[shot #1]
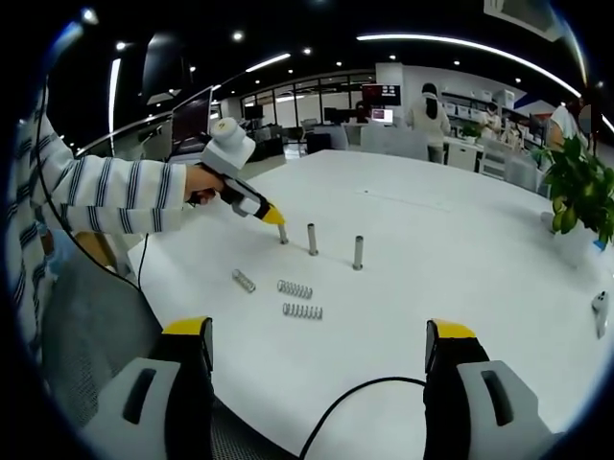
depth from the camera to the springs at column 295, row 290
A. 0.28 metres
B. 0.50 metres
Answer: A
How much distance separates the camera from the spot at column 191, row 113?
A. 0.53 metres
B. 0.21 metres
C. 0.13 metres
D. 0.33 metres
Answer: A
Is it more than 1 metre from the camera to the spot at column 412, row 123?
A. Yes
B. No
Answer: A
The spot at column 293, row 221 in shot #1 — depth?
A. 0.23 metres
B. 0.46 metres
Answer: B
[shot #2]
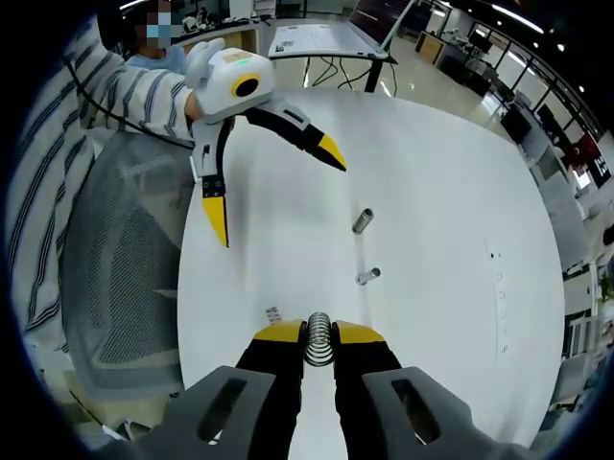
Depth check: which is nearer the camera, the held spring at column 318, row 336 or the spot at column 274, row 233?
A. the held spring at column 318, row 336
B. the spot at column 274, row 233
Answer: A
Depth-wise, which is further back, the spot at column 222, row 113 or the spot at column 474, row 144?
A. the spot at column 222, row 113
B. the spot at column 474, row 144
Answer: B
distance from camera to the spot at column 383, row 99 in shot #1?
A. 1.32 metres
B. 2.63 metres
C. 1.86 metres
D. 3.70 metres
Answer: B
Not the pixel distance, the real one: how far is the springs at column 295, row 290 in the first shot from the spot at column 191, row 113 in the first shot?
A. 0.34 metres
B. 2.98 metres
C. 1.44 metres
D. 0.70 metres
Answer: D
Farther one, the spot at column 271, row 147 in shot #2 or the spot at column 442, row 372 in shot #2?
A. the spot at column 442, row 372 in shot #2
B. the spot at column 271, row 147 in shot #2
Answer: B
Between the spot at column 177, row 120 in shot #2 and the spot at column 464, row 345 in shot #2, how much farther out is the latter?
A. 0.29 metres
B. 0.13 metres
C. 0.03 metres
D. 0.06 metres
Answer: D
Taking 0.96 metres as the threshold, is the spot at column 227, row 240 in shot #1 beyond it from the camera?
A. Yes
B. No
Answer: B
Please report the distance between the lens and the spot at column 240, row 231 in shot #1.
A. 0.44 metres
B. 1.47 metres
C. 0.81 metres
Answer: A
